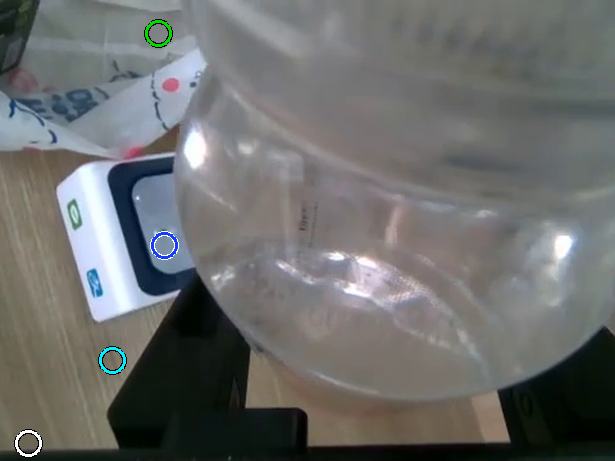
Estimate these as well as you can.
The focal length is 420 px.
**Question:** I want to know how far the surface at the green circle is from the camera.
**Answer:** 0.354 metres

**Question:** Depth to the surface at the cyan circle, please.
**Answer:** 0.277 metres

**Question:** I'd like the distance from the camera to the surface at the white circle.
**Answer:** 0.239 metres

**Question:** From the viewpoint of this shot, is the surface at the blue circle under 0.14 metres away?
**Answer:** no

